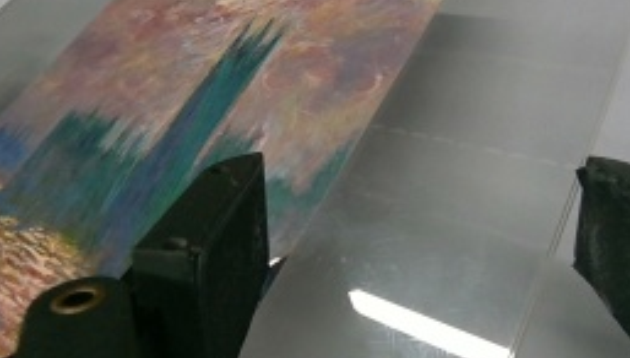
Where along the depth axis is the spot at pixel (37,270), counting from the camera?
13.7 centimeters
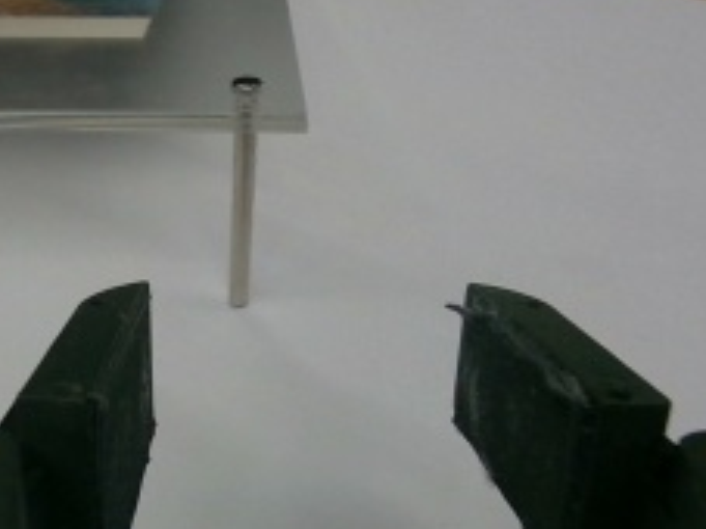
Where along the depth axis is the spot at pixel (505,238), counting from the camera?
24.8 centimeters
